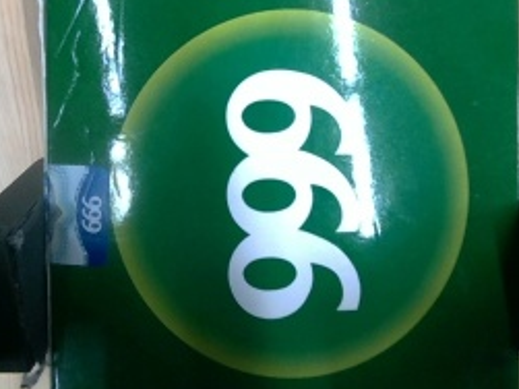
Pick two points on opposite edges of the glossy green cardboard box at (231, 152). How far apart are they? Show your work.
Physical size ≈ 7.5 cm
Endpoints: (48, 152), (515, 152)
Size in pixels = 515 - 48 = 467 px
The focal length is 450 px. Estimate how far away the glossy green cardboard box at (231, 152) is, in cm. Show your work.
Distance = focal length × physical size / size in pixels = 450 × 7.5 / 467 = 7.2 cm
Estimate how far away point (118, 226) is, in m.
0.070
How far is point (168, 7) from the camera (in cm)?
6.8
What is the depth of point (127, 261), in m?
0.071
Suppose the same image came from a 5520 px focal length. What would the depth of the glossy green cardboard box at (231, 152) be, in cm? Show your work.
Distance = focal length × physical size / size in pixels = 5520 × 7.5 / 467 = 88.7 cm
